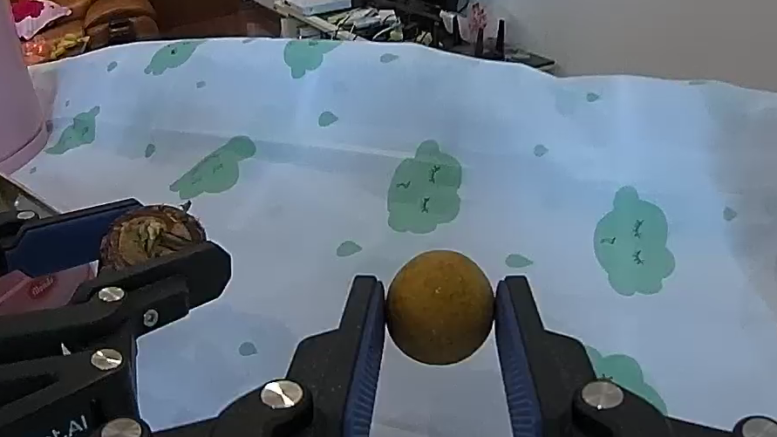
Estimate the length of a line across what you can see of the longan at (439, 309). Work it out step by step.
Physical size ≈ 2.7 cm
Edges: (439, 250), (439, 365)
Size in the image = 365 − 250 = 115 px
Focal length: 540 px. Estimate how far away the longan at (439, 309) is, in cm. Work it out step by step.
Distance from the camera = focal length × physical size / size in the image = 540 × 2.7 / 115 = 12.7 cm
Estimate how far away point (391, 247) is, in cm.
27.0
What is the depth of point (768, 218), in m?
0.25
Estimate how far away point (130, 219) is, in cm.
15.5
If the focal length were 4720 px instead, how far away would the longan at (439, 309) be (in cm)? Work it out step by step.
Distance from the camera = focal length × physical size / size in the image = 4720 × 2.7 / 115 = 110.8 cm
